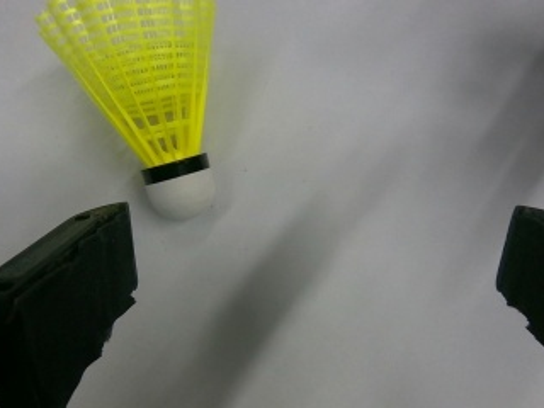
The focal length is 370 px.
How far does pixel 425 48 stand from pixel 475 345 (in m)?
0.155

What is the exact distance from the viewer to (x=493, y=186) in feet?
0.621

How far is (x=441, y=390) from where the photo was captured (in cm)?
16.7

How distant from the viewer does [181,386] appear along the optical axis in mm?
151

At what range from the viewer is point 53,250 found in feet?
0.231

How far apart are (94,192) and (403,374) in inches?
6.27

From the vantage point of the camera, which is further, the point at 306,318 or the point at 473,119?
the point at 473,119

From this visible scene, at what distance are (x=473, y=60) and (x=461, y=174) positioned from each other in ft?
0.220

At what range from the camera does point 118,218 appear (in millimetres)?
87

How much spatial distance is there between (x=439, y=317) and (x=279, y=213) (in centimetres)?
9.1

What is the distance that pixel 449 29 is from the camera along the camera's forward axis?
7.91 inches

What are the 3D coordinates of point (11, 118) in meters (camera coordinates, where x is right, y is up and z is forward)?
(-0.111, 0.036, 0.158)

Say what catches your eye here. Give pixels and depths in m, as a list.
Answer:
- shuttlecock (152, 94): 0.129 m

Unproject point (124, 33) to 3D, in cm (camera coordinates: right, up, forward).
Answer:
(-4.8, 5.6, 12.1)

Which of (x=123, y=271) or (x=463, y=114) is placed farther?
(x=463, y=114)

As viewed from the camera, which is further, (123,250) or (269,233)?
(269,233)

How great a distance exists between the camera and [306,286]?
0.544 feet

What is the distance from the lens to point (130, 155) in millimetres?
163
